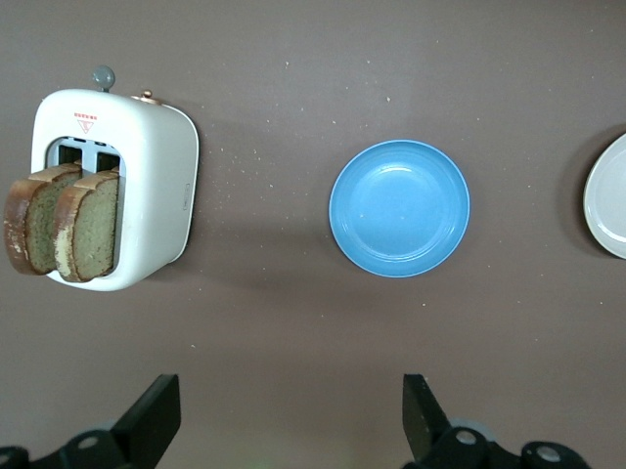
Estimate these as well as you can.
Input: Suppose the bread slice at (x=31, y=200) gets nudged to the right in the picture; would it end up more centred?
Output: Yes.
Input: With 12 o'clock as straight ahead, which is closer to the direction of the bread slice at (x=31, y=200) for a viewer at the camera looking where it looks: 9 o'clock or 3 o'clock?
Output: 9 o'clock.
